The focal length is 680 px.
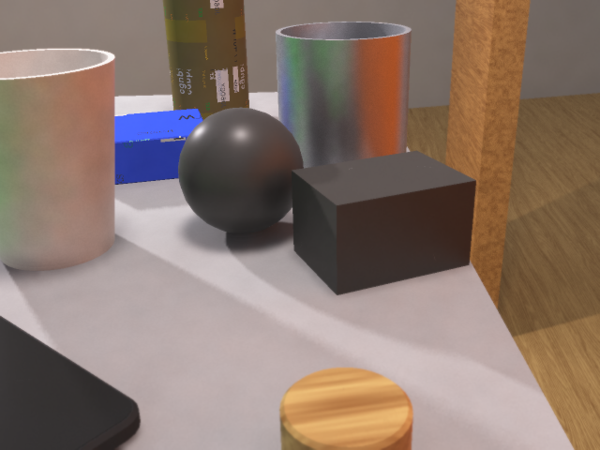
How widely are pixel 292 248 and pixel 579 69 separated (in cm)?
438.4

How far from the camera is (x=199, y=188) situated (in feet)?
1.105

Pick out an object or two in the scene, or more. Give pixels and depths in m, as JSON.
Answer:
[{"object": "mug", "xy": [344, 89], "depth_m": 0.384}, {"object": "block", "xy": [382, 219], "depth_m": 0.298}]

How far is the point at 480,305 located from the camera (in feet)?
0.961

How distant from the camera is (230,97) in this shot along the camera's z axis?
564 millimetres

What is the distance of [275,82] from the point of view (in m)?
3.837

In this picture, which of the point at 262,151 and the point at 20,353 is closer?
the point at 20,353

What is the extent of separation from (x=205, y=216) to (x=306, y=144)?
0.294 feet

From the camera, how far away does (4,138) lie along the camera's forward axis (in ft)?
0.974

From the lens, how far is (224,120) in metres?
0.339

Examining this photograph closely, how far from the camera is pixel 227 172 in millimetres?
329

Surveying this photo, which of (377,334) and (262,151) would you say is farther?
(262,151)

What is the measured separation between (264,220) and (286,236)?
0.022m

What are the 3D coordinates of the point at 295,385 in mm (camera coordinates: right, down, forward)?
(-1, 49, 205)

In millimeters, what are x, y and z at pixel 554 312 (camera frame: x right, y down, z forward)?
(712, 245, 1892)

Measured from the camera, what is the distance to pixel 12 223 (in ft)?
1.050

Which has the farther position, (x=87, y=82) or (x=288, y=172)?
(x=288, y=172)

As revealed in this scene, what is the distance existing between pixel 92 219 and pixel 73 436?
14.5cm
